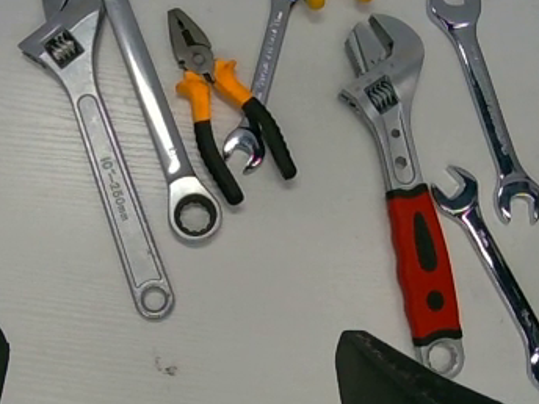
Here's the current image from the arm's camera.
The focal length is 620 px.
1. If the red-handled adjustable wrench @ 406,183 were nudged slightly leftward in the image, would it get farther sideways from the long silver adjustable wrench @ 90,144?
no
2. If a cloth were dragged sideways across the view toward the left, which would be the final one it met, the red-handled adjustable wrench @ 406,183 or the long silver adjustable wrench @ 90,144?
the long silver adjustable wrench
